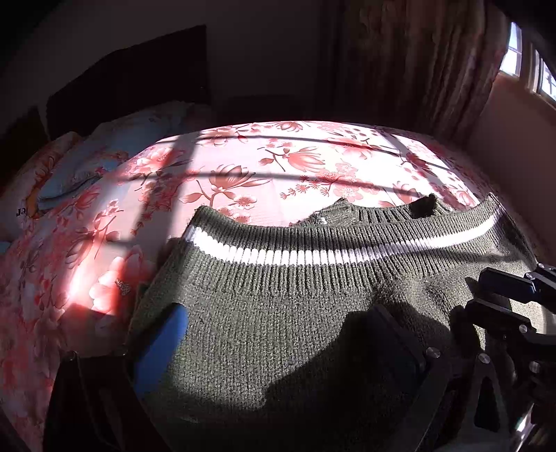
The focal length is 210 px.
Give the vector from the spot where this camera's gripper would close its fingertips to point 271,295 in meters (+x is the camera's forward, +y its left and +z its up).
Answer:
(-0.010, 0.003, 0.004)

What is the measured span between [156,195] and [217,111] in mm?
1267

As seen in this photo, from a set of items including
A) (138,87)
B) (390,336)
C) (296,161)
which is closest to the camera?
(390,336)

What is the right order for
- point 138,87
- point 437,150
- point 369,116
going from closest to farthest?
point 437,150 < point 369,116 < point 138,87

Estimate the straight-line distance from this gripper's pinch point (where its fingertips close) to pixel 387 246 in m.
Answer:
0.09

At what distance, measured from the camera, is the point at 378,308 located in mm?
101

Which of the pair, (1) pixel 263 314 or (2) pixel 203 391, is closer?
(2) pixel 203 391

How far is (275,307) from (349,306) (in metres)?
0.04

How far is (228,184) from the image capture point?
0.723ft

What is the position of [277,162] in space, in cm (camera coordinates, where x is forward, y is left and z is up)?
(25.0, -0.2, 9.8)

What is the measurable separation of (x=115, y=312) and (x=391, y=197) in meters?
0.29

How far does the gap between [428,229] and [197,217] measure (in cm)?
18.3

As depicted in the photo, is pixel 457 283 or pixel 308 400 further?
pixel 457 283

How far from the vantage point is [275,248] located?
0.455ft

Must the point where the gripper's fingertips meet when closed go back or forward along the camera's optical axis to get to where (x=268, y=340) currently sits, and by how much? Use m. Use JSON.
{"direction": "back", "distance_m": 0.028}

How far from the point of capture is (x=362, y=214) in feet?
0.57

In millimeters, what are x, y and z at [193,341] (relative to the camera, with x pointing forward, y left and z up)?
(99, 44, -53)

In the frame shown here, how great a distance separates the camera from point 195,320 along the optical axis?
4.19 inches

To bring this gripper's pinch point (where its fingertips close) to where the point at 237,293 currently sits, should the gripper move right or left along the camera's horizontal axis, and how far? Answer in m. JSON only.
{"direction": "left", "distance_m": 0.022}

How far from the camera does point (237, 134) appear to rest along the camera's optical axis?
307 mm

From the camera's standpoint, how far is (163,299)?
0.335 ft

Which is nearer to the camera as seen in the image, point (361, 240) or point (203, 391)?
point (203, 391)

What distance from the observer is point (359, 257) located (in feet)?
0.44

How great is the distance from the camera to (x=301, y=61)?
3.585ft

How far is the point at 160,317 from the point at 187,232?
2.28 inches

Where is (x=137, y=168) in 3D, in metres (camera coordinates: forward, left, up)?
(0.260, 0.211, 0.112)

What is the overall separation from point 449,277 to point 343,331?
9.8 cm
